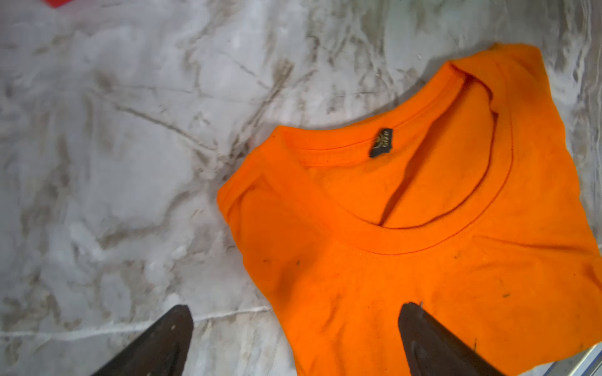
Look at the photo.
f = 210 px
Q1. Looking at the gripper, is the orange t-shirt at (448, 223) off to its left or its right? Tell me briefly.
A1. Right, no doubt.

Q2. what's the forward distance to the orange t-shirt at (448, 223) from the fingertips along the tool axis
Use m. Tell me briefly.
A2. 0.067 m from the fingertips.

